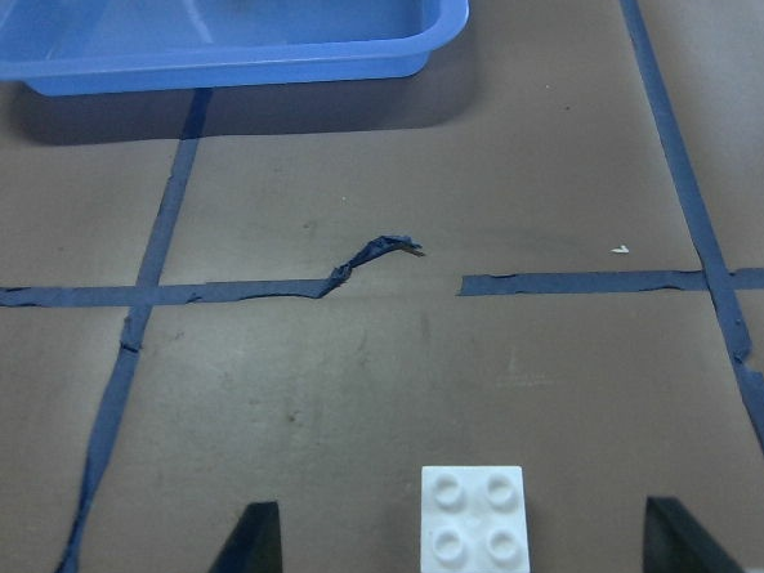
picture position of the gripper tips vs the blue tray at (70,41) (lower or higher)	Lower.
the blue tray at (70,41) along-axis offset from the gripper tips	22cm.
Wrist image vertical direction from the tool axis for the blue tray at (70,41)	Up.
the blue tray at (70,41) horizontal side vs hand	Left.
